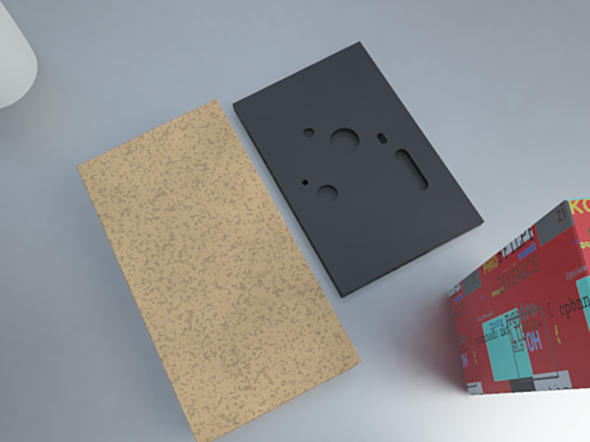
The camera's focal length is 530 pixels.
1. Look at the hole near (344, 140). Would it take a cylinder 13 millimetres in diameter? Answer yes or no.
yes
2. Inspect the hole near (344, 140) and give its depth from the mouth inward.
6 millimetres
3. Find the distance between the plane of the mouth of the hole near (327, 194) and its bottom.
5 millimetres
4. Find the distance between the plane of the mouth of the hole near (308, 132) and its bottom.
4 millimetres
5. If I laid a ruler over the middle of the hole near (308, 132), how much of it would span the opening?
9 millimetres
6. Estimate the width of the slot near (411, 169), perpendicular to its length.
10 millimetres
